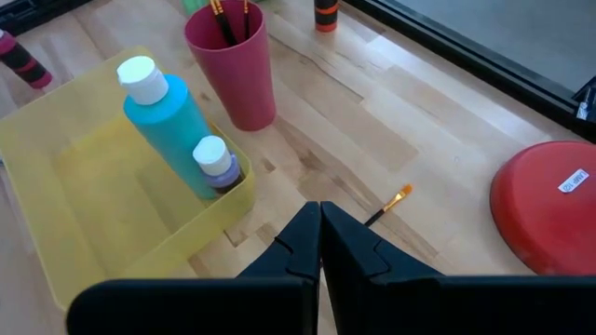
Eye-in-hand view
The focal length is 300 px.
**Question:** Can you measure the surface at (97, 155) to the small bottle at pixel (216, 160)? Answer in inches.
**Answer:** 9.2in

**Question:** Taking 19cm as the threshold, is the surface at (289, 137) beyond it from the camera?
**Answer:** yes

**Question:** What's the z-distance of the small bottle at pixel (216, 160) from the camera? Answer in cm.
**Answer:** 23.7cm

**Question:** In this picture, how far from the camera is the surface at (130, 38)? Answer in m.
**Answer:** 0.490m

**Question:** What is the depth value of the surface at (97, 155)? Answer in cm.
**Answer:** 37.7cm

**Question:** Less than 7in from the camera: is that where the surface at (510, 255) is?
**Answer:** no

